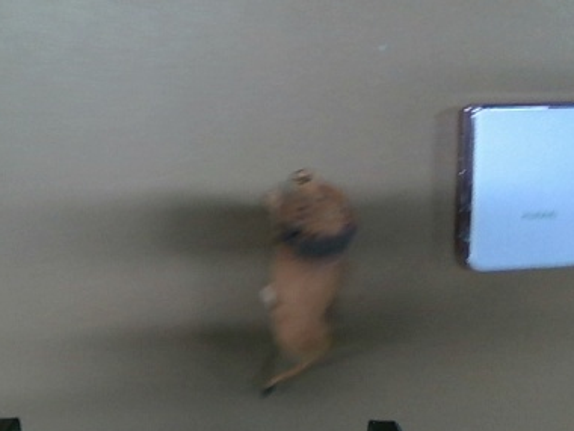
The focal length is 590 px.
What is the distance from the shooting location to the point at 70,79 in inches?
10.97

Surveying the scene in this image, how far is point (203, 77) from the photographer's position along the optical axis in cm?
29.0

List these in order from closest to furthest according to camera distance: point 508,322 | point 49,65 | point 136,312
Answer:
point 49,65 → point 136,312 → point 508,322

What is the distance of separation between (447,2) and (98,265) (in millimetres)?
224

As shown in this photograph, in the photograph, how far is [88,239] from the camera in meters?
0.294

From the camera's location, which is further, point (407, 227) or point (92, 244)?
point (407, 227)

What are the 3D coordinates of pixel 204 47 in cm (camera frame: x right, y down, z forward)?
(-4.1, -8.3, 28.7)

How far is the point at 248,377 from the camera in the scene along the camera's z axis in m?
0.323

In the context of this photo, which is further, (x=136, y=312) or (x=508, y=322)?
(x=508, y=322)

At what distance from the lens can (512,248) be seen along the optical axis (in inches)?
12.28

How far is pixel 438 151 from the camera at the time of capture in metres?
0.317

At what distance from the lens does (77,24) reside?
27.5cm

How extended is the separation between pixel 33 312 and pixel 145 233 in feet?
0.237

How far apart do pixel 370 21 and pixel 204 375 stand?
0.206 metres

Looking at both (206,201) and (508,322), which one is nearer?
(206,201)

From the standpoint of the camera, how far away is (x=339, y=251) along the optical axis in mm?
261

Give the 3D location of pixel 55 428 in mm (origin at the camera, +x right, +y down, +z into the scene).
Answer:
(-127, 117, 309)

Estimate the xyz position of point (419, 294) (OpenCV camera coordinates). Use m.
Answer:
(0.072, 0.043, 0.330)

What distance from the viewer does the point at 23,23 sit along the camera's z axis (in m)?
0.270

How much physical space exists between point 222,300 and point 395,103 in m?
0.137

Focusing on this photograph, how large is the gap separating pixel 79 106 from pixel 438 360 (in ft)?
0.785

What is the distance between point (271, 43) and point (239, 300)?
134mm

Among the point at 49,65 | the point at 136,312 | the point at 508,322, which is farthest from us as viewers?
the point at 508,322
